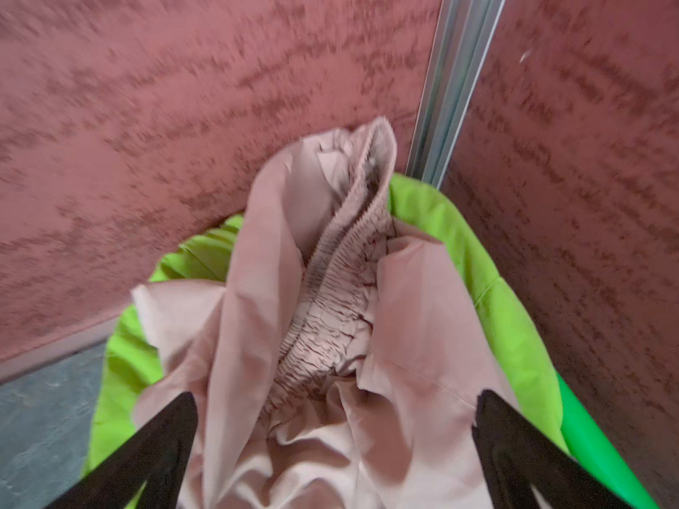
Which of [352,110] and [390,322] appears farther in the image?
[352,110]

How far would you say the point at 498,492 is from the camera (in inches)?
3.26

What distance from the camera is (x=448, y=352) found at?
166mm

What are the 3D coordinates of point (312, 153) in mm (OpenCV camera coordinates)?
(-23, -80, 238)

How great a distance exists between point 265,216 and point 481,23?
21.5 centimetres

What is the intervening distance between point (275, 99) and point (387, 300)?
16.8 centimetres

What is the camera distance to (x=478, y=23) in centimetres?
21.9

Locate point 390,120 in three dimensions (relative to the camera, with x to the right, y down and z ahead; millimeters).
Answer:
(51, -127, 288)

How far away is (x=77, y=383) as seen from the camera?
300 millimetres

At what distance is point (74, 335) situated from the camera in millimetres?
325

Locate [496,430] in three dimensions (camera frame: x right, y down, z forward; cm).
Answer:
(4.3, 4.6, 8.2)

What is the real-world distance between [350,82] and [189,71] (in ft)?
0.409

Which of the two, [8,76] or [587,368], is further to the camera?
[587,368]

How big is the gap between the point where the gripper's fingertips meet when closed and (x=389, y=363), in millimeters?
82

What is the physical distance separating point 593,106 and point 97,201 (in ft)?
1.178

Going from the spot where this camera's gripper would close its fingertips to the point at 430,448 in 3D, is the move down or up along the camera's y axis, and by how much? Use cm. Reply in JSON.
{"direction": "down", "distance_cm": 4.0}

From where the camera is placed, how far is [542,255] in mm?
256

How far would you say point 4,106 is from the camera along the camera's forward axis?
0.509 feet

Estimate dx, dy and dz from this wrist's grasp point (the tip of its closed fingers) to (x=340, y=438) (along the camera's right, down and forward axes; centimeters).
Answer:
(0.5, 6.0, 8.8)

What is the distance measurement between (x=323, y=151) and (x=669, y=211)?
0.221m

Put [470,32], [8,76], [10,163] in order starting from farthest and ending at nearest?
[470,32] → [10,163] → [8,76]

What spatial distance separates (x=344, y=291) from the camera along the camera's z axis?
0.736 feet

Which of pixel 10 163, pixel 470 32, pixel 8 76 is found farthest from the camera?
pixel 470 32

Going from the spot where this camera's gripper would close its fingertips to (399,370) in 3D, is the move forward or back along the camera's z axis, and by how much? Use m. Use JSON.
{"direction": "forward", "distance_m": 0.069}

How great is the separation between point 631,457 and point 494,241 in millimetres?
194

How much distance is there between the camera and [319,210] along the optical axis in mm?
236
